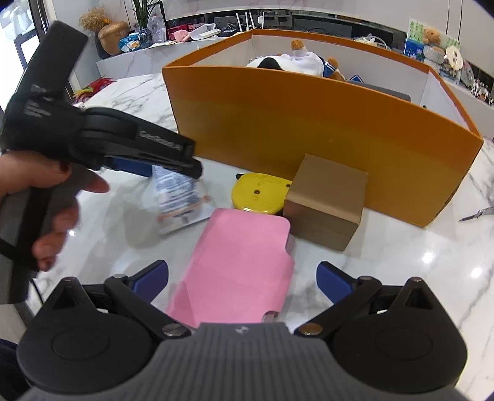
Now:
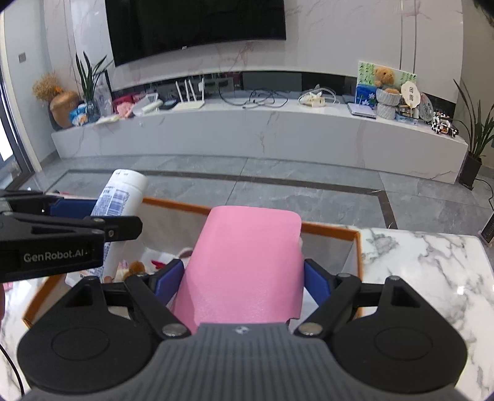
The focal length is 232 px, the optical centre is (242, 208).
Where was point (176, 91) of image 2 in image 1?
[235, 22]
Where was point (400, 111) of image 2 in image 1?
[444, 69]
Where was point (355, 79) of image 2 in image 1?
[405, 34]
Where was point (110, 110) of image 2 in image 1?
[163, 38]
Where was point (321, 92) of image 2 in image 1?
[374, 39]
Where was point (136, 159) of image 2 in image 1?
hidden
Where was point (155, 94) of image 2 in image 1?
[212, 24]
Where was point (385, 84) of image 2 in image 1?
[432, 43]
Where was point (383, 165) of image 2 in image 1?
hidden
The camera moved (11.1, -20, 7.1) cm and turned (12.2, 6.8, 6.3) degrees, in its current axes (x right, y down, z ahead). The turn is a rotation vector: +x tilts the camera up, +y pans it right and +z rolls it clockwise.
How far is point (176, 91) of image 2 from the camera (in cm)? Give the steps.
Same point in image 1: (235, 22)
Lens distortion: too large to triangulate
Estimated depth: about 137.7 cm
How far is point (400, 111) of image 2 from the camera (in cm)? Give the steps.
Same point in image 1: (444, 69)
Lens distortion: too large to triangulate
Estimated depth: about 100.6 cm
